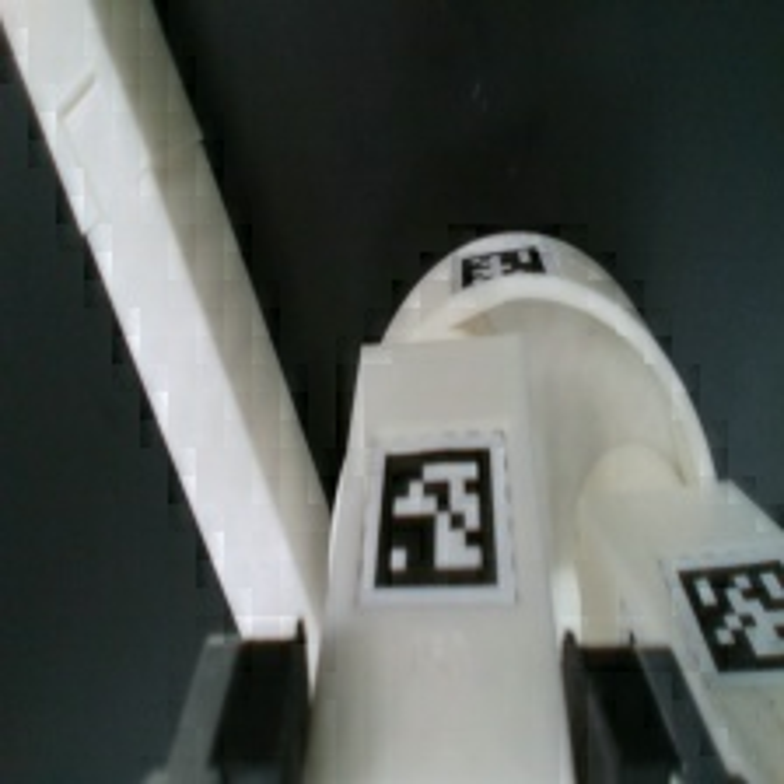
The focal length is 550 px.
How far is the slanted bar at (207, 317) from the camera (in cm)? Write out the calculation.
True size ~ 3.4 cm
Edge pixels: (132, 347), (253, 300)
Size in pixels = sqrt((253 - 132)**2 + (347 - 300)**2) = 130 px
Distance = focal length * true size / size in pixels = 550 * 3.4 / 130 = 14.4 cm
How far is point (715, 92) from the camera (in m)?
0.149
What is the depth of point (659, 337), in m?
0.163
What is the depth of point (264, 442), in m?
0.153
